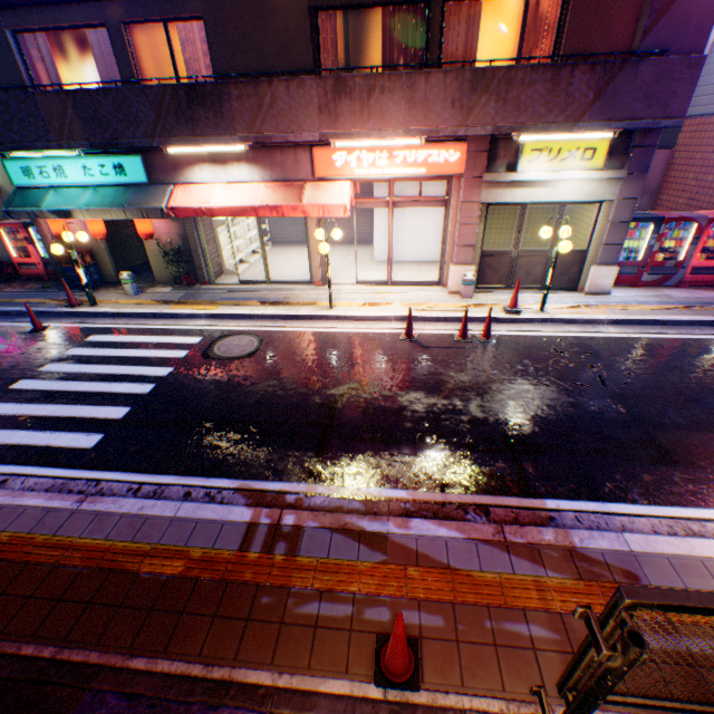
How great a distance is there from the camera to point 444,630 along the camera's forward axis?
3.45 metres

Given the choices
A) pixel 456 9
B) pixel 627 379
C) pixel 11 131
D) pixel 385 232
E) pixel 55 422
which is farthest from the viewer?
pixel 385 232

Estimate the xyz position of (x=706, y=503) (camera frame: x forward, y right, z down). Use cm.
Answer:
(479, 469, 197)

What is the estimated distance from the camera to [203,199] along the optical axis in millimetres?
10266

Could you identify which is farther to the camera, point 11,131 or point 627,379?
point 11,131

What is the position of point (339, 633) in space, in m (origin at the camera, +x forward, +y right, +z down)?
(3.46, -0.17, 2.67)

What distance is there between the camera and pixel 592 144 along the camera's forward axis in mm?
8836

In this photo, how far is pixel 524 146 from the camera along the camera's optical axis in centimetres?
900

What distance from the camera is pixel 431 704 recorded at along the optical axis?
301 cm

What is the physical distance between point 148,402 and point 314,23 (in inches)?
377

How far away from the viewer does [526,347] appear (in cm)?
853

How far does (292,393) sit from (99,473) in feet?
11.0

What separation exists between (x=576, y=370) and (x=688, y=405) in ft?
6.11

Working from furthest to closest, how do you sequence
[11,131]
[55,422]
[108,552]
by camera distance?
1. [11,131]
2. [55,422]
3. [108,552]

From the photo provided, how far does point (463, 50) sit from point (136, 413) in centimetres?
1116

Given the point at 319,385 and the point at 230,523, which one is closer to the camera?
the point at 230,523

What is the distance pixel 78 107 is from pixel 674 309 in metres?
16.1

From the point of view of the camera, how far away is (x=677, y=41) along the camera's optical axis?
23.6 ft

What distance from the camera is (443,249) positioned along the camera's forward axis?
1109 centimetres

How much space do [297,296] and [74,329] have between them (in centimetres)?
638

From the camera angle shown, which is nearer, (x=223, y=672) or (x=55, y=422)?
(x=223, y=672)

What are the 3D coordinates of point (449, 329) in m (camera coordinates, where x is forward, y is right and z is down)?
(9.47, 2.44, -0.72)

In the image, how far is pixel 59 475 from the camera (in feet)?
18.2
